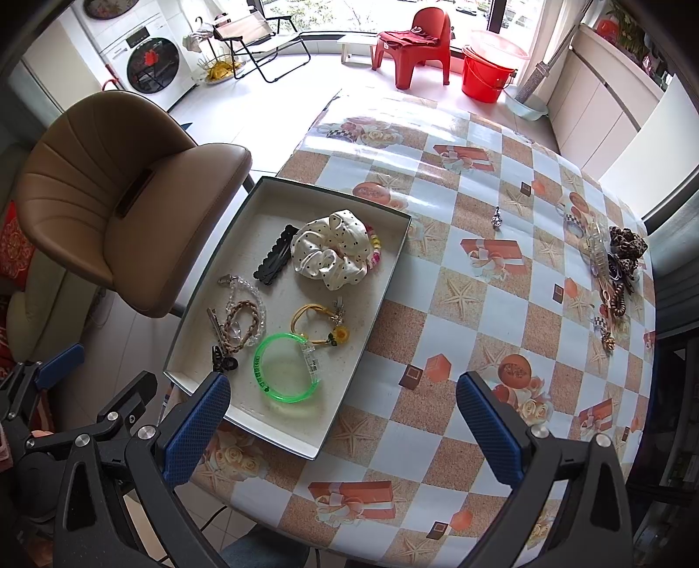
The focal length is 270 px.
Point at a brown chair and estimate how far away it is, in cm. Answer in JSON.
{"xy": [131, 219], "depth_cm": 54.5}
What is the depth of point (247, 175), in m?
0.600
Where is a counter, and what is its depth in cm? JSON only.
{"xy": [481, 306], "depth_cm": 29.8}
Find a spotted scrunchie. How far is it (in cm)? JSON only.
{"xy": [330, 256], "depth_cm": 28.4}
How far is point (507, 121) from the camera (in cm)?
112.0
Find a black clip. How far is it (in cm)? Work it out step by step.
Position in the image: (273, 261)
Opposite edges: (260, 282), (297, 228)
Size in the image = √((297 - 260)² + (282 - 228)²) = 65 px
Physical size ≈ 8.0 cm
Distance from the camera = focal length × physical size / size in the image = 270 × 8.0 / 65 = 33.2 cm
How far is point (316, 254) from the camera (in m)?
0.299
